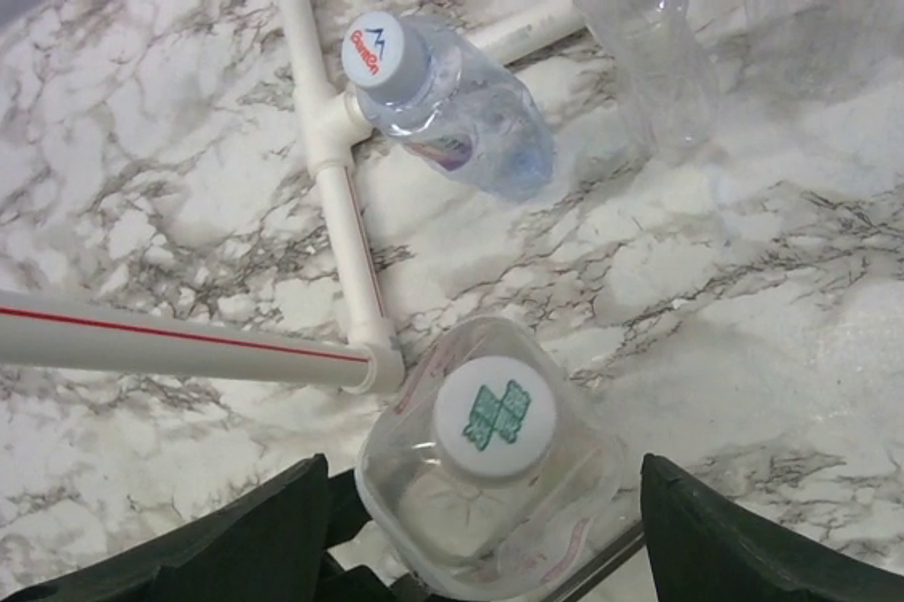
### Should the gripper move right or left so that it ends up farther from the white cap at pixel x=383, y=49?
Right.

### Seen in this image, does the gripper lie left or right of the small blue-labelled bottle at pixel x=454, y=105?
Right.

